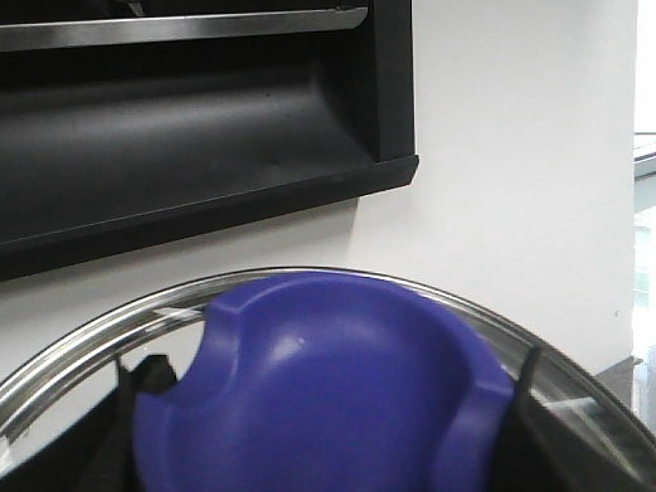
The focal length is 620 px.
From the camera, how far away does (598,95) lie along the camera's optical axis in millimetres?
665

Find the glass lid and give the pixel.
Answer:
[73, 341]

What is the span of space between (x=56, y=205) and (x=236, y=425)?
296mm

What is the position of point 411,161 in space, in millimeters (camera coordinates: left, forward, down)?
(-63, 467, -64)

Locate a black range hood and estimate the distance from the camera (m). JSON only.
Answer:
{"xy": [149, 115], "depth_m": 0.397}

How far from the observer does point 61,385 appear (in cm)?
9.5

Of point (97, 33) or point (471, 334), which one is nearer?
point (471, 334)

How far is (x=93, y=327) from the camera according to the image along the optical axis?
211 mm

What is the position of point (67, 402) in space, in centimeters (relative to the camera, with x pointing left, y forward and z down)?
(3.9, 9.3, 2.3)

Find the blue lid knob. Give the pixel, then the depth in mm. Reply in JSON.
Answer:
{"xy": [312, 417], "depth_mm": 108}

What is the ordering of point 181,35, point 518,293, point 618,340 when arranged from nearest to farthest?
1. point 181,35
2. point 518,293
3. point 618,340

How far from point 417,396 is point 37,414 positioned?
6.0 centimetres

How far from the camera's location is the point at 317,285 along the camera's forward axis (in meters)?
0.122

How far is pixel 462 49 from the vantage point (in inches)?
21.85

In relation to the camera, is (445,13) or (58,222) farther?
(445,13)

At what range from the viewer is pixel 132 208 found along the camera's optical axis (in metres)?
0.375

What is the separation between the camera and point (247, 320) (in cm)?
11.8

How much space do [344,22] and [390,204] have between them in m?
0.184

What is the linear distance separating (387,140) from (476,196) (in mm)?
185

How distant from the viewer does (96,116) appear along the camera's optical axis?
380 mm
